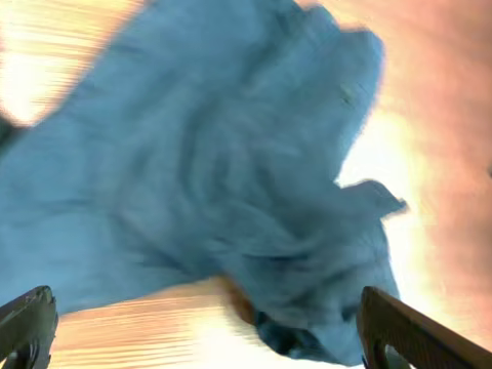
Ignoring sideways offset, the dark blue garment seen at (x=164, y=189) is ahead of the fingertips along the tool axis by 8.5 inches.
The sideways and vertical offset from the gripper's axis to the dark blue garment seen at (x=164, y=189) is 1.7 inches left and 2.8 inches down.
